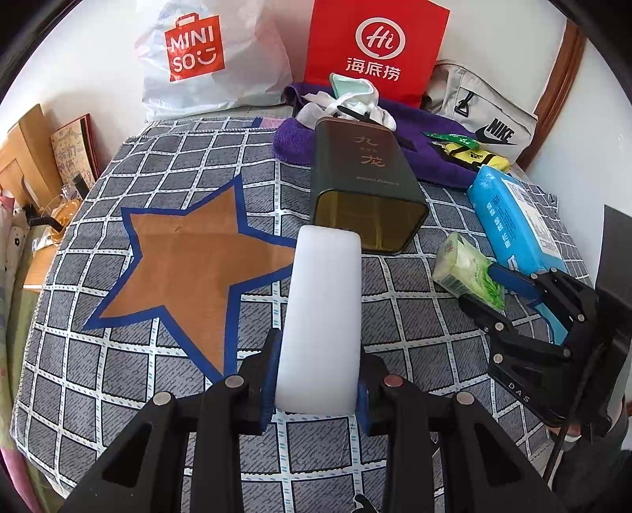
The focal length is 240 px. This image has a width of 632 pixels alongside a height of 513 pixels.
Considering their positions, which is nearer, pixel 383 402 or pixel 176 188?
pixel 383 402

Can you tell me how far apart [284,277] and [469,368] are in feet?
0.532

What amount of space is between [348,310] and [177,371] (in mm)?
113

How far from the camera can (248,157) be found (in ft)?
0.790

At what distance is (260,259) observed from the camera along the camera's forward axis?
0.579 ft

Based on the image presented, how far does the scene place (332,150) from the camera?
16.4 cm

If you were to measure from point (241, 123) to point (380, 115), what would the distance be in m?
0.204

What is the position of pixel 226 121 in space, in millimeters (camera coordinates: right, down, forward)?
(-121, -216, 279)

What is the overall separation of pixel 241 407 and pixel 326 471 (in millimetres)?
90

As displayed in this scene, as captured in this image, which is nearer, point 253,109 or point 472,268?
point 472,268

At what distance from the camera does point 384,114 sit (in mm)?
313

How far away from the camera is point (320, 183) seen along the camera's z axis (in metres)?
0.148

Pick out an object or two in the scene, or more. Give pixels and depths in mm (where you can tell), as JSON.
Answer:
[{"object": "orange star", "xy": [185, 252], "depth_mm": 169}, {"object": "dark green tin", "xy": [365, 185], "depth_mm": 145}, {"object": "Miniso bag", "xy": [197, 55]}, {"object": "white sponge block", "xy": [322, 315], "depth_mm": 91}, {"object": "red bag", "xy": [375, 51]}]

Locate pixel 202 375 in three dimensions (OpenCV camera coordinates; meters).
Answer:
(-0.067, 0.062, 0.128)

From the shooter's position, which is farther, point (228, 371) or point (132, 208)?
point (132, 208)

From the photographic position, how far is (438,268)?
18.0 centimetres

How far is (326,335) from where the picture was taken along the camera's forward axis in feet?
0.288

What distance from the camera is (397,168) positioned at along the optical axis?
162 millimetres
